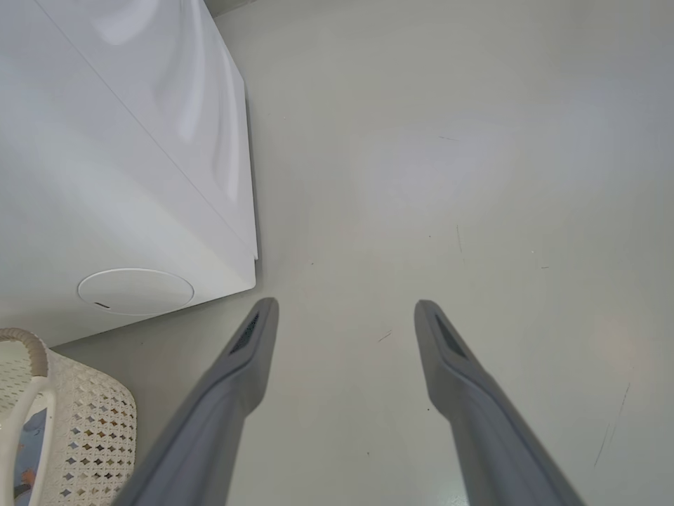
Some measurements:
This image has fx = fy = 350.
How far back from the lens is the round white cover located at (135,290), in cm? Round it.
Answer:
36 centimetres
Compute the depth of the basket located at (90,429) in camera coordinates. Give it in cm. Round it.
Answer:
30 centimetres
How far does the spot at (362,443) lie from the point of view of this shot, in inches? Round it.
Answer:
12 inches
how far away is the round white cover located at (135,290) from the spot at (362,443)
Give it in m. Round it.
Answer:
0.27 metres
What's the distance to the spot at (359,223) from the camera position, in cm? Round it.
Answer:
42 centimetres
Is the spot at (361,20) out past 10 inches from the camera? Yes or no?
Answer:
Yes
